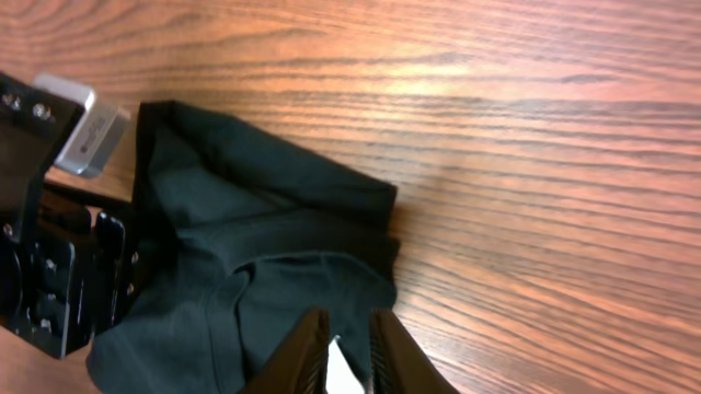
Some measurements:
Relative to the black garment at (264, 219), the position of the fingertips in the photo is lower.
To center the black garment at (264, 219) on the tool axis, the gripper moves 5.2 cm to the left and 3.4 cm down.
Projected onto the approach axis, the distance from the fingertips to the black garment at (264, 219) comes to 12.3 cm.
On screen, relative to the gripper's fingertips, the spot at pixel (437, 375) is lower.
